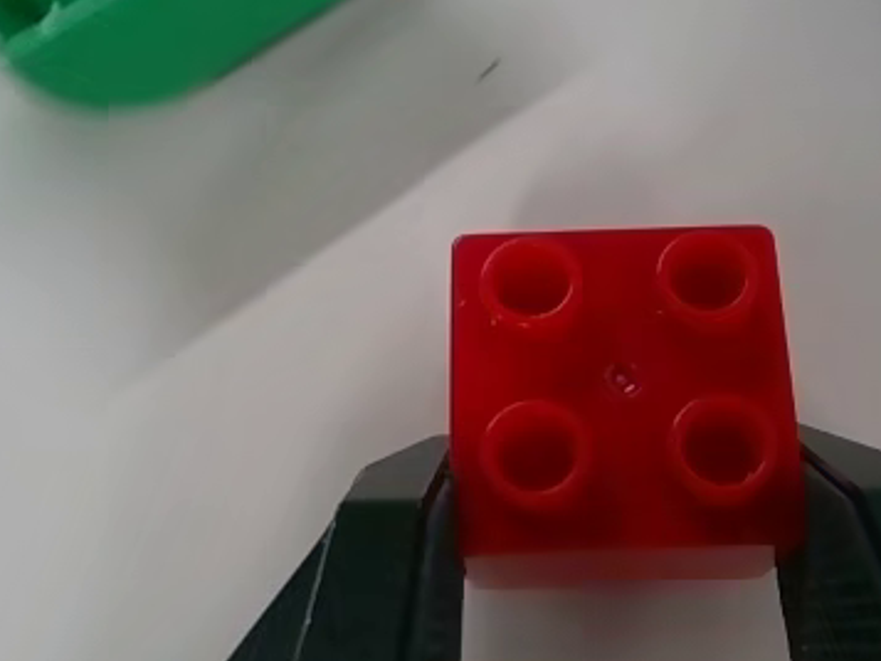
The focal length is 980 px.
required jaw opening for the red block at (623, 408) ... 3.0cm.
distance from camera to the red block at (623, 408) ... 8.7cm.
